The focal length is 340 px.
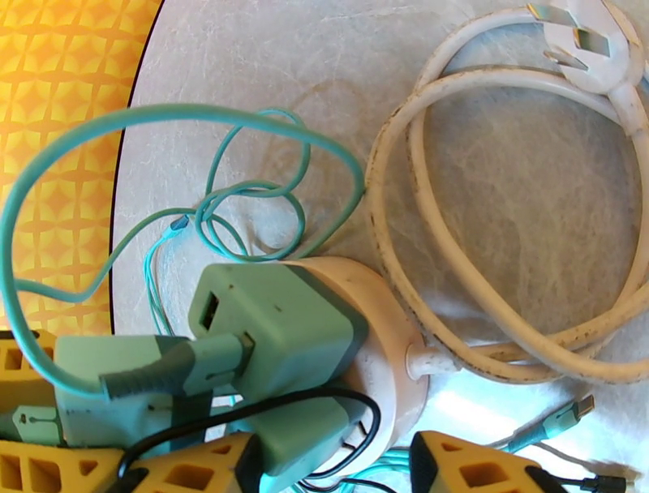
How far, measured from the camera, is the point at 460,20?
0.107 metres

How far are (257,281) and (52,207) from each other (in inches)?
19.05

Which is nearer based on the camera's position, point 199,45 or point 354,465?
point 354,465

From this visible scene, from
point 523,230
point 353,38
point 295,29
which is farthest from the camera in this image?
point 295,29

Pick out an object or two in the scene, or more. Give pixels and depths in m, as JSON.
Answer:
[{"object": "socket", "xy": [384, 348], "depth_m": 0.113}]

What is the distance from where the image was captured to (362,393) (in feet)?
0.361

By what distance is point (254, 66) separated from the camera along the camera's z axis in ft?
0.618

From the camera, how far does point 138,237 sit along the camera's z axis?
0.337 meters

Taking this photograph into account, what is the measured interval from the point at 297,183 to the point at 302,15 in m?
0.107

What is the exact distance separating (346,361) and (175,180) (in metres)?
0.231

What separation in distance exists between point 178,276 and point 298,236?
0.154m

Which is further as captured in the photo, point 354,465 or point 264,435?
point 354,465

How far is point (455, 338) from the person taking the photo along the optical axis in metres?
0.110

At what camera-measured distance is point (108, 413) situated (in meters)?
0.063

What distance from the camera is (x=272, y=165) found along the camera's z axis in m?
0.183

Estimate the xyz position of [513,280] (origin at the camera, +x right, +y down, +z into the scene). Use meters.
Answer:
(0.063, 0.006, 0.110)

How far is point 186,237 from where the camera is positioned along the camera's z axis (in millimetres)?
254

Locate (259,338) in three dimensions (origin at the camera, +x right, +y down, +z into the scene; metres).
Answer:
(-0.020, 0.019, 0.087)
